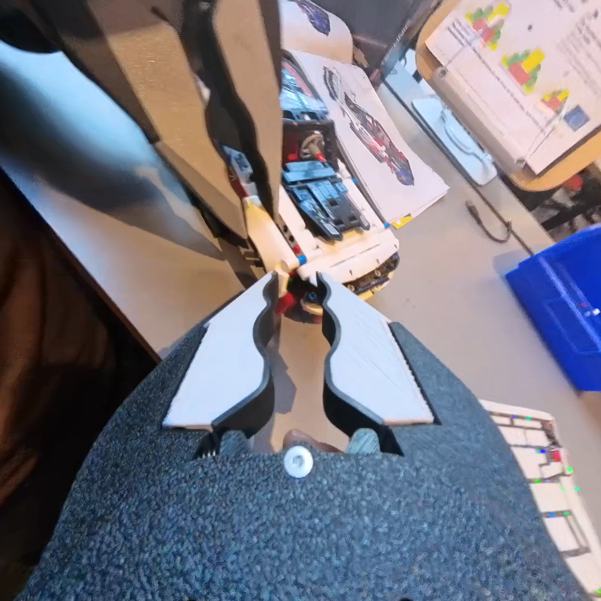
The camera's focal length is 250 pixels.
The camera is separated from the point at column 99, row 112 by nineteen centimetres.
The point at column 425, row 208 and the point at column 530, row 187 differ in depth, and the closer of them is the point at column 425, row 208.
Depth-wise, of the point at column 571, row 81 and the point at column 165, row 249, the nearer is the point at column 165, row 249.
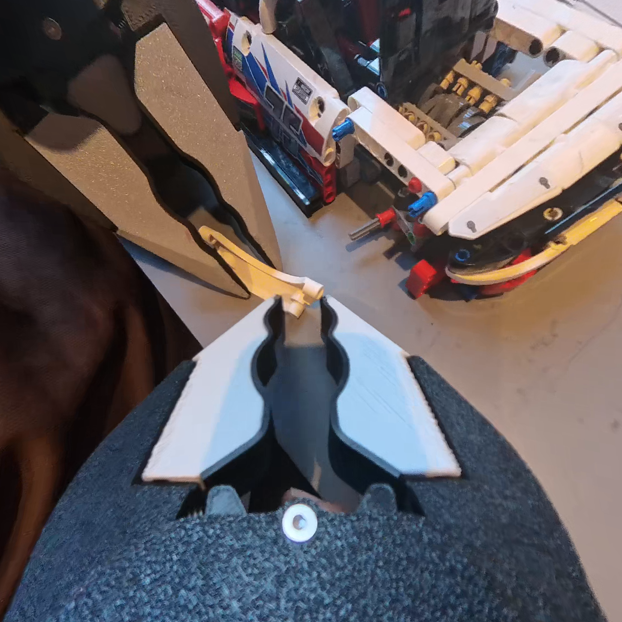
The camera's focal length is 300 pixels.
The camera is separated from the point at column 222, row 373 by nine centimetres.
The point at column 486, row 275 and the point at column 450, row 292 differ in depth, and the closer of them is the point at column 486, row 275.
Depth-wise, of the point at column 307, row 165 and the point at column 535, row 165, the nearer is the point at column 535, row 165.
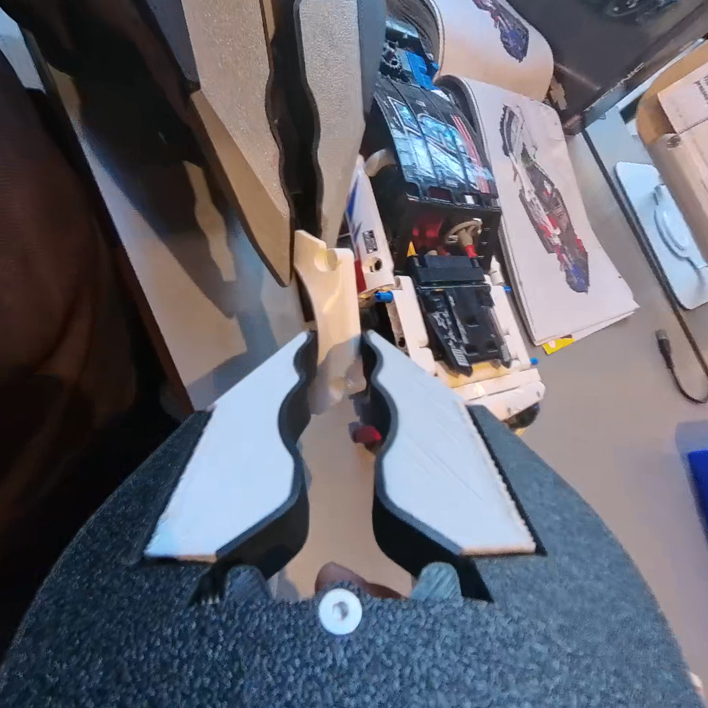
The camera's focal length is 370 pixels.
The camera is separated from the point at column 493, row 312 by twenty-two centimetres.
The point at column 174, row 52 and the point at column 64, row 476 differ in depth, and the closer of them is the point at column 174, row 52.
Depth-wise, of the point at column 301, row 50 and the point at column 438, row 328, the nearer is the point at column 301, row 50.
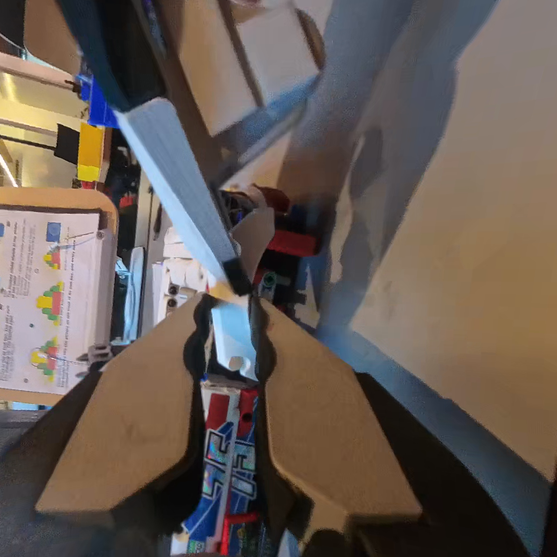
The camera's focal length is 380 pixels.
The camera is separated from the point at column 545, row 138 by ten centimetres.
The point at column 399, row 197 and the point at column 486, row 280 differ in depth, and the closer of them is the point at column 486, row 280.
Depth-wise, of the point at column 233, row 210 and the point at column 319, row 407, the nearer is the point at column 319, row 407.
